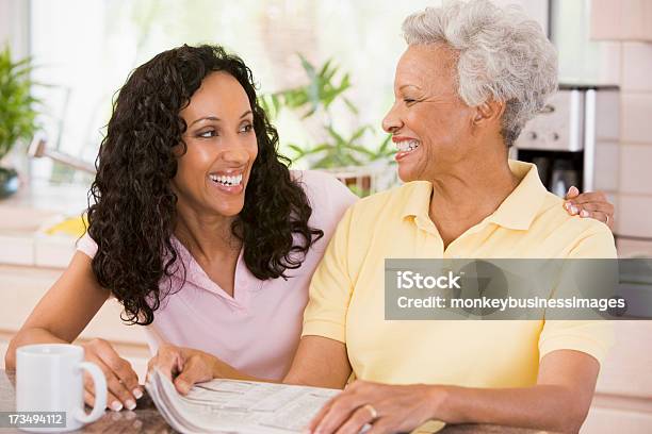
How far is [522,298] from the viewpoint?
1.70 m

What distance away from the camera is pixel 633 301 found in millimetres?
2330

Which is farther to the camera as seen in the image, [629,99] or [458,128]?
[629,99]

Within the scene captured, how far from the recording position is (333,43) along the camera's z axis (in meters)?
3.47

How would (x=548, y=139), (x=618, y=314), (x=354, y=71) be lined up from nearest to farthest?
(x=618, y=314), (x=548, y=139), (x=354, y=71)

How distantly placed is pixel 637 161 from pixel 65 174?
204cm

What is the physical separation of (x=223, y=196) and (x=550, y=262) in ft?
1.90

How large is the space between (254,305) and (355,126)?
62.8 inches

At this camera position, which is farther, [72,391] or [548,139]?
[548,139]

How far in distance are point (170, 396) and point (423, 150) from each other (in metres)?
0.64

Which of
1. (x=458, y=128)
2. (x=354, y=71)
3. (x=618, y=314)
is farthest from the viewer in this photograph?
(x=354, y=71)

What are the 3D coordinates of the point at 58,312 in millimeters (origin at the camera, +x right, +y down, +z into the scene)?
(-471, 168, 1832)

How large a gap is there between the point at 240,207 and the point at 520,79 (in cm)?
54

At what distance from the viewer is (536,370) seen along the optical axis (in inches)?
66.1

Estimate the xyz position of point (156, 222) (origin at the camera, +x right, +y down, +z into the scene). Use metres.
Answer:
(-0.30, 0.01, 1.85)

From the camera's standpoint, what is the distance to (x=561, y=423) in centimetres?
148

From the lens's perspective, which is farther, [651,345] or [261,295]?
[651,345]

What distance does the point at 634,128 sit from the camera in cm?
295

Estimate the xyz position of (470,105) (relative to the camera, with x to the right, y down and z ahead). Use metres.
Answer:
(0.24, -0.18, 1.73)

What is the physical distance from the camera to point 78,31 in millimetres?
3750

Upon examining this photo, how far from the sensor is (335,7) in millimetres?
3455

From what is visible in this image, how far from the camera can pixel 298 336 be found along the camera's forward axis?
1.99 metres

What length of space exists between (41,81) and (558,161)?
1.95 m
